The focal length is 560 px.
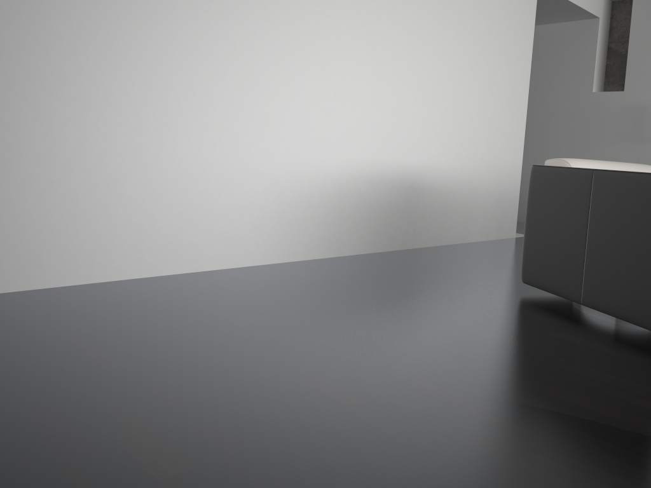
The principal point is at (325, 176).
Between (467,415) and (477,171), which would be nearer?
(467,415)

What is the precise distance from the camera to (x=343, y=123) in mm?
3422

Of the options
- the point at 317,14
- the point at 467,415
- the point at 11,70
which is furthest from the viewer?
the point at 317,14

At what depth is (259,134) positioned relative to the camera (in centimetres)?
299

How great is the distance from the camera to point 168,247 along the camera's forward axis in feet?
8.79

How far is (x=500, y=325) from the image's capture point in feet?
7.44

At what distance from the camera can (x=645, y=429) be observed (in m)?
1.44

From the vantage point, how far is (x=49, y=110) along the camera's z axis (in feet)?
7.43

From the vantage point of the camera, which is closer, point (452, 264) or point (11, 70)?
point (11, 70)

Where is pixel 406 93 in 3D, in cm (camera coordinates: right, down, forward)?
(55, -57, 381)

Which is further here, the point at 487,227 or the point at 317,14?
the point at 487,227

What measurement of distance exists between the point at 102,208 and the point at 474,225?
3045mm

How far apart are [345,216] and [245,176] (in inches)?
32.2

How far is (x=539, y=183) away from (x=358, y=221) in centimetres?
120

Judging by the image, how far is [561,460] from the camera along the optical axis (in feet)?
4.10

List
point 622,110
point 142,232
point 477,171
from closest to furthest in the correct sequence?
point 142,232
point 477,171
point 622,110

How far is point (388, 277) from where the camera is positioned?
9.85 ft

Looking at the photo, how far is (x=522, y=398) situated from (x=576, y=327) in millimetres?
886

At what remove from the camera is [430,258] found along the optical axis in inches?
145

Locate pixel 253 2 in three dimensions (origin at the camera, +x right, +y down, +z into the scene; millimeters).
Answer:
(-373, -901, 2897)

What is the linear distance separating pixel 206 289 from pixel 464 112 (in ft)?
8.61

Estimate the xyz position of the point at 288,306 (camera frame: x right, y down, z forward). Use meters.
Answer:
(-0.15, 0.54, 2.31)

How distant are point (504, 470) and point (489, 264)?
2.50m
